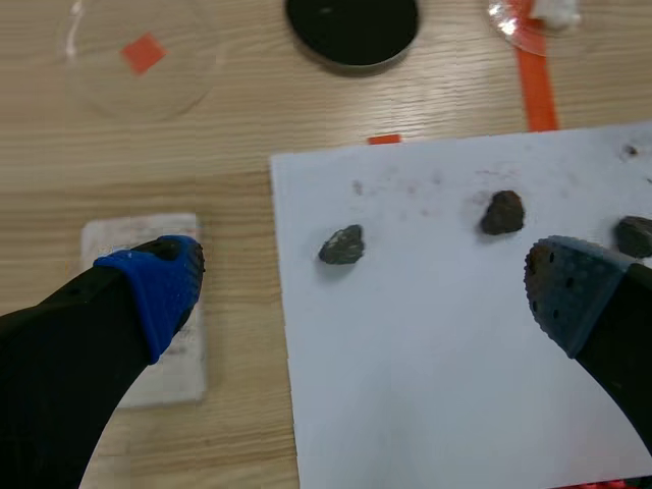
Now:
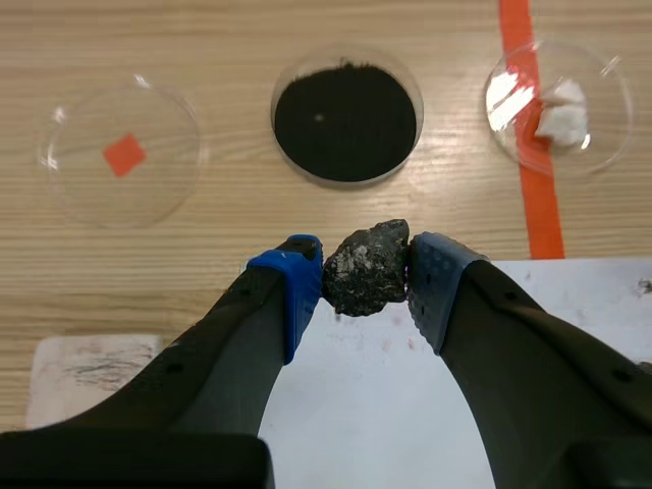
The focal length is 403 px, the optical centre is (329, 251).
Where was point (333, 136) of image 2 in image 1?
[341, 26]
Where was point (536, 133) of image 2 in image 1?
[529, 16]
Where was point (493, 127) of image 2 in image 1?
[489, 13]
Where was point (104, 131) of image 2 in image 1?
[120, 32]
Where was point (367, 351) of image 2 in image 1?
[385, 220]
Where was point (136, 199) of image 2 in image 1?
[159, 94]
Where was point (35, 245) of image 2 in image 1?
[67, 141]
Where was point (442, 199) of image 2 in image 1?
[445, 81]
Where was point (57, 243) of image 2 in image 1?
[88, 139]
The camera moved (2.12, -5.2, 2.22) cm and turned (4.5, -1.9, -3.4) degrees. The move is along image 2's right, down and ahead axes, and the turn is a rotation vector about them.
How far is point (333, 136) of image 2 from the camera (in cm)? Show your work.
Match in image 1: (341, 26)
Lens distortion: small
Corrected for the turn = (341, 26) rotated by (-4.5, 1.9, 3.4) degrees = (366, 67)
Parallax in y = 67 - 136 = -69 px
Pixels from centre = 67 - 251 = -184 px
Depth = (focal length * move down - pixels from centre * move ahead) / parallax = (403 * (-5.2) - (-184) * 2.22) / (-69) = (-2095.6 - (-408.48)) / (-69) = -1687.12 / (-69) = 24.5 cm
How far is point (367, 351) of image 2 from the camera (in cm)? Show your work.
Match in image 1: (385, 220)
Lens distortion: small
Corrected for the turn = (385, 220) rotated by (-4.5, 1.9, 3.4) degrees = (399, 255)
Parallax in y = 255 - 351 = -96 px
Pixels from centre = 255 - 251 = 4 px
Depth = (focal length * move down - pixels from centre * move ahead) / parallax = (403 * (-5.2) - 4 * 2.22) / (-96) = (-2095.6 - 8.88) / (-96) = -2104.48 / (-96) = 21.9 cm
